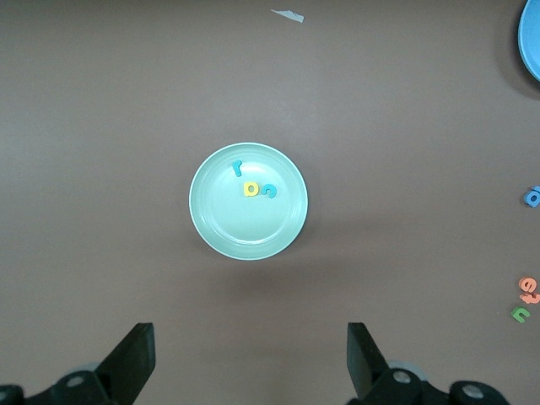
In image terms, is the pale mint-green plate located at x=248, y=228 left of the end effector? Yes.
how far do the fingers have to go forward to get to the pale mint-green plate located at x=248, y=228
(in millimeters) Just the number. 405
